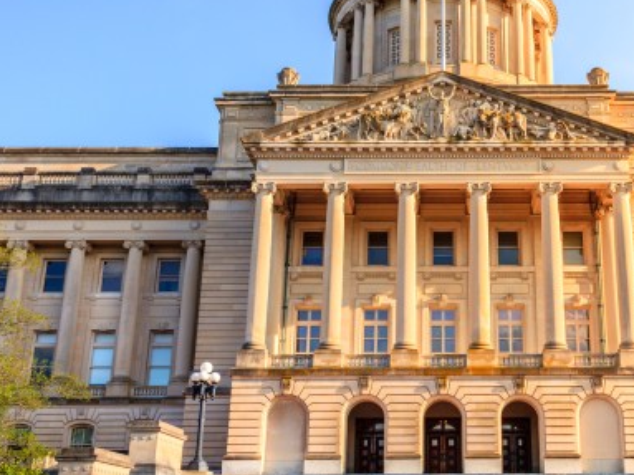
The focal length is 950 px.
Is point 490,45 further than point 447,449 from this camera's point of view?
Yes

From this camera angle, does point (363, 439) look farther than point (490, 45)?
No

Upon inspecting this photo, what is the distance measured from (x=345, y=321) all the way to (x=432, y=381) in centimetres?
575

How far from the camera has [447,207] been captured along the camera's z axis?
38710mm

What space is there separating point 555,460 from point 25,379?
1697 centimetres

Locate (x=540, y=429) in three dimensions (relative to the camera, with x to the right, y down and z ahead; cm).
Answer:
(768, 663, 3231)

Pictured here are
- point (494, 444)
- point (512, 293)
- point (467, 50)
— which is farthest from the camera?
point (467, 50)

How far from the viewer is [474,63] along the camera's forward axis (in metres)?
47.2

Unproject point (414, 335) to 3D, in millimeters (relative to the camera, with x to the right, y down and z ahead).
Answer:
(3518, 3516, 34229)

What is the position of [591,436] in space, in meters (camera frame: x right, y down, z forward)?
(9.44, 6.86, 32.08)

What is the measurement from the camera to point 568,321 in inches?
1462

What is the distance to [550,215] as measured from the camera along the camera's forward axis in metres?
34.8

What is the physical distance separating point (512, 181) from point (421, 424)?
9.74m

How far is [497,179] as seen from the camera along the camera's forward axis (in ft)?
116

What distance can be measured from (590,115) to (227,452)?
20.7m

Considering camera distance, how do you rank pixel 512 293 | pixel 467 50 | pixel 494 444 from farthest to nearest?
pixel 467 50
pixel 512 293
pixel 494 444

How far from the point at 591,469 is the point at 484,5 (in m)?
26.3

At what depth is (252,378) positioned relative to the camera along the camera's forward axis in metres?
33.5

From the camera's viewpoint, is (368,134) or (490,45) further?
(490,45)

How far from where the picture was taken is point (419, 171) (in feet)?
117

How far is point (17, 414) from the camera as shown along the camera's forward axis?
133 feet

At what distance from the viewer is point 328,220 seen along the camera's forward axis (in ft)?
117

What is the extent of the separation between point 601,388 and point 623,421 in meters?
1.31
